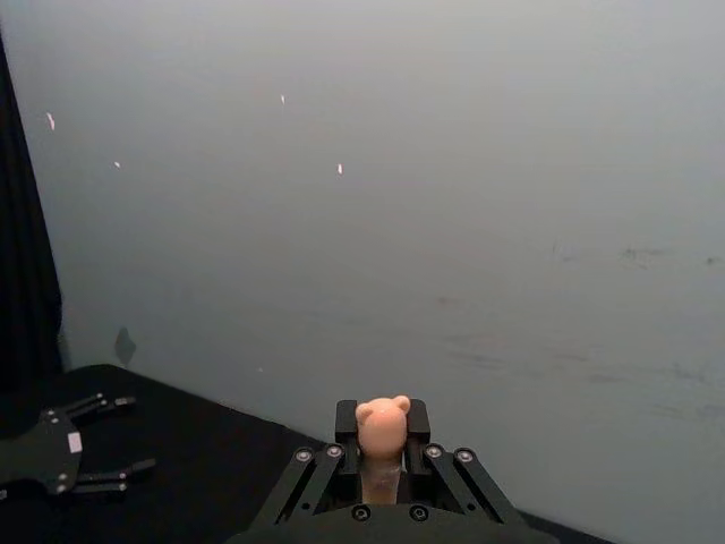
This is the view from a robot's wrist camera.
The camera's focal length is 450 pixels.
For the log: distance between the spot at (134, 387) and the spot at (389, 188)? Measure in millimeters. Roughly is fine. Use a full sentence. Going straight from the spot at (134, 387) to the spot at (389, 188) covers 580 millimetres.
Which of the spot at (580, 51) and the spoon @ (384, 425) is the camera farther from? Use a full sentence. Given the spot at (580, 51) and the spoon @ (384, 425), the farther one from the lens is the spot at (580, 51).
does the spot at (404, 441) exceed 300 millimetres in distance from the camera Nope
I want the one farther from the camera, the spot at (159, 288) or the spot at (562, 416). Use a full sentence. Of the spot at (159, 288) and the spot at (562, 416), the one with the larger depth is the spot at (159, 288).
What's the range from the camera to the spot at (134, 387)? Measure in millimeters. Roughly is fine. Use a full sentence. The range from the camera to the spot at (134, 387) is 764 millimetres.
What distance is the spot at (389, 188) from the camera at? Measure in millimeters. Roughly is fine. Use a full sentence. The camera is separated from the spot at (389, 188) by 489 millimetres.
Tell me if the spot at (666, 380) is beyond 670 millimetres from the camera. Nope
